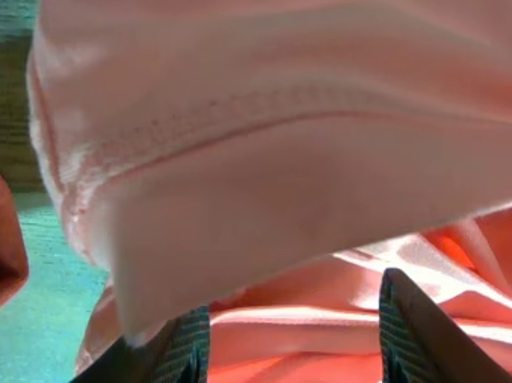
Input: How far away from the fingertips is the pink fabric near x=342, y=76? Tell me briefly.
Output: Around 2.1 in, I'd say.
